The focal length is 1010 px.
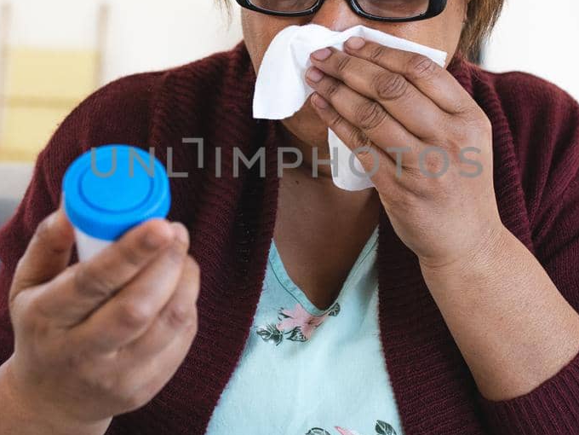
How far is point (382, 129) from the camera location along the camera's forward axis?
30.9 inches

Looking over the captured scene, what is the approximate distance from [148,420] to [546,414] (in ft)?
1.18

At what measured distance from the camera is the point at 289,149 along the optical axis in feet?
3.49

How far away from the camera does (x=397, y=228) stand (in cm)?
84

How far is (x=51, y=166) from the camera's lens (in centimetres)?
103

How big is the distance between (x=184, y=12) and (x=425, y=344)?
6.01 meters

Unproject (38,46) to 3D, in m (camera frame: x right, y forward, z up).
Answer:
(-1.68, 6.75, 1.15)

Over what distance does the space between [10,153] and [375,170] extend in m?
5.95

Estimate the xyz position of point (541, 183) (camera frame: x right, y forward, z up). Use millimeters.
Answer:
(257, 1034, 35)

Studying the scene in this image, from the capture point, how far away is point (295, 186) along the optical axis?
1.06 metres

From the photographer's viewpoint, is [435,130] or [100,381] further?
[435,130]

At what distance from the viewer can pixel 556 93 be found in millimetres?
1120

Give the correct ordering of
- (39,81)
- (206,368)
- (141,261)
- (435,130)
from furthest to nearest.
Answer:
(39,81) > (206,368) > (435,130) > (141,261)

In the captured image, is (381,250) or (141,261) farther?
(381,250)

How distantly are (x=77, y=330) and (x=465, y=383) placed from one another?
1.50 feet

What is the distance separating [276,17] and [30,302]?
39cm

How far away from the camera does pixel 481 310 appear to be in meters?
0.86

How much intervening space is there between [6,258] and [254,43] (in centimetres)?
33

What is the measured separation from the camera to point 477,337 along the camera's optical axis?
0.88m

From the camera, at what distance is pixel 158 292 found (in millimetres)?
588

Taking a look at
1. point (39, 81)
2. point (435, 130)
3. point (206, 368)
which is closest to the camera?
point (435, 130)

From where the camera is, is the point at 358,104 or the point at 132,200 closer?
the point at 132,200

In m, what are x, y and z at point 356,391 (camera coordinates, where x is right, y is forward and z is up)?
(0.06, 0.95, -0.16)
